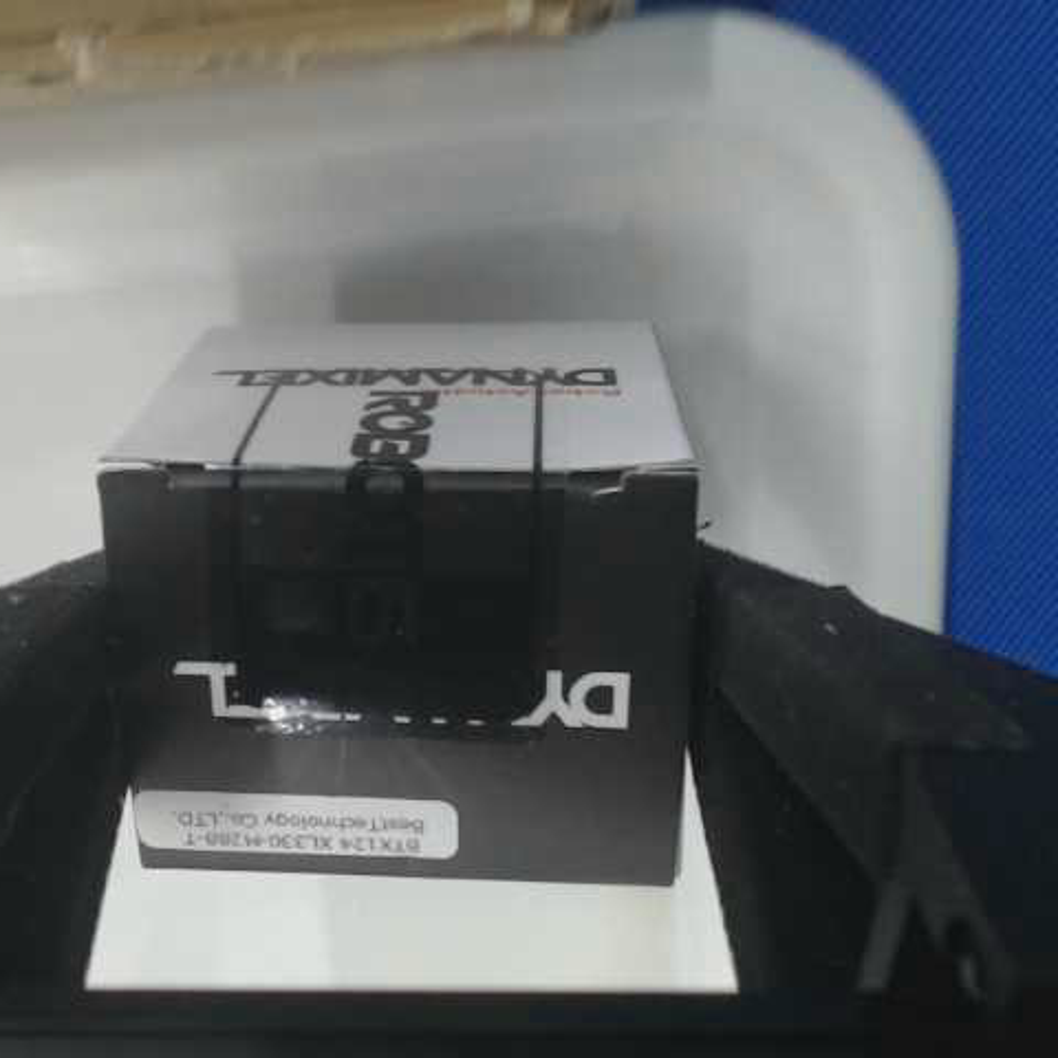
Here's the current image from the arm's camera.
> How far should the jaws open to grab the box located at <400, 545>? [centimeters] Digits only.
5.6
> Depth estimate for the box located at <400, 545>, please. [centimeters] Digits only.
13.7
